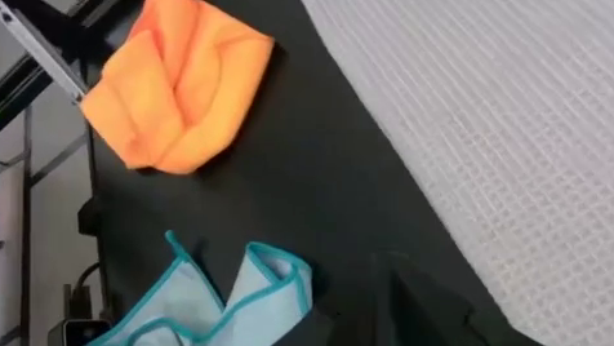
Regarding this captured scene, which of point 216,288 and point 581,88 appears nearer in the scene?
point 581,88

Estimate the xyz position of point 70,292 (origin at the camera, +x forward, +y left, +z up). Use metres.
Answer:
(0.406, 0.225, -0.114)

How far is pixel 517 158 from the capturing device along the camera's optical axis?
0.257 meters

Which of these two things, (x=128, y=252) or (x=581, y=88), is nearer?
(x=581, y=88)

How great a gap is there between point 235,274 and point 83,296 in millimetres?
170

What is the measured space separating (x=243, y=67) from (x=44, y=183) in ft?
7.517

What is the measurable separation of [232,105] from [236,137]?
30 mm

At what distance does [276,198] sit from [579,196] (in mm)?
219

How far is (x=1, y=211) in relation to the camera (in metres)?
2.356

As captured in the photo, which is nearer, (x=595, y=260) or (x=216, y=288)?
(x=595, y=260)

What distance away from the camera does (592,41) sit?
0.256m

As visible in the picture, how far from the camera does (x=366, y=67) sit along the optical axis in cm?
34.3

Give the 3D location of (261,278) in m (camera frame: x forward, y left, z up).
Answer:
(0.307, 0.033, -0.078)

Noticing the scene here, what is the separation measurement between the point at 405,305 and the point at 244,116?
335 mm

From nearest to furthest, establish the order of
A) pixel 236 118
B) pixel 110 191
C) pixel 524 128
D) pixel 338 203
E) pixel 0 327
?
pixel 524 128
pixel 338 203
pixel 236 118
pixel 110 191
pixel 0 327

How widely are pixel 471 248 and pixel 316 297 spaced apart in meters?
0.116

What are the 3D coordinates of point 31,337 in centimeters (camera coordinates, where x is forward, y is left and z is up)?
(190.1, 122.7, -73.6)

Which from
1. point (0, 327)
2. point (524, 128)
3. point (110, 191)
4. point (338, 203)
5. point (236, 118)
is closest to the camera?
point (524, 128)

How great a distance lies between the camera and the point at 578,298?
215mm

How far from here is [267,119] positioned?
38.5 cm

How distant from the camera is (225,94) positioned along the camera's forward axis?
0.404m

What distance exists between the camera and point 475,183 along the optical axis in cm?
26.6

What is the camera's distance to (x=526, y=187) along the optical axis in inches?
9.78
